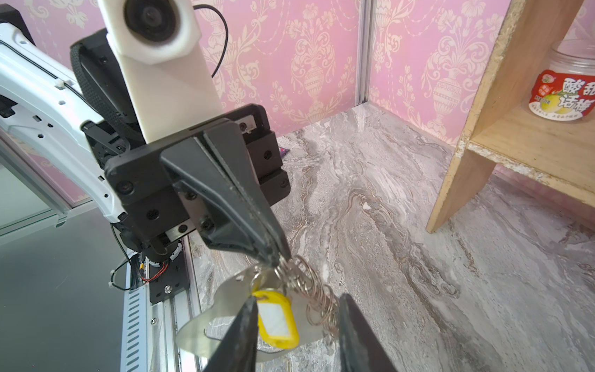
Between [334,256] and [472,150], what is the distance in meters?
0.288

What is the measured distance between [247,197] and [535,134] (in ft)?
1.388

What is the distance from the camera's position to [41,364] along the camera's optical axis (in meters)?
0.405

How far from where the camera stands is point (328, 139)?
2.463 feet

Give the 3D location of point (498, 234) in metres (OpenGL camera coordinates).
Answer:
(0.392, -0.088, -0.466)

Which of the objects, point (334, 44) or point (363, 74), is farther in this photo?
point (363, 74)

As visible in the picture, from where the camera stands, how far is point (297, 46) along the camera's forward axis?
717mm

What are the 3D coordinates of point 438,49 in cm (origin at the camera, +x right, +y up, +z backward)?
(37.2, 33.9, -60.6)

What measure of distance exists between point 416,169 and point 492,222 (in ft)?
0.625

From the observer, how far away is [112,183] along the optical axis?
11.7cm

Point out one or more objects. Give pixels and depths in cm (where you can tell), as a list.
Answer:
- flat silver-grey half-oval metal keyring (196, 331)
- yellow plastic key tag (279, 322)
- grey marble tabletop (432, 259): 45.0 cm

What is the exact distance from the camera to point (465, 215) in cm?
50.3

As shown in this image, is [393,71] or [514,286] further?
[393,71]

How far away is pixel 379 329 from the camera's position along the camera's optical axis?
1.262ft

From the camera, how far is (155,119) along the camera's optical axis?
13.3 centimetres

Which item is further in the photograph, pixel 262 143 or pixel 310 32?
pixel 310 32

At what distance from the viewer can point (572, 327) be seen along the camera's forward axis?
0.356 m

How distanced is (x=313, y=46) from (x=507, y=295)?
742mm
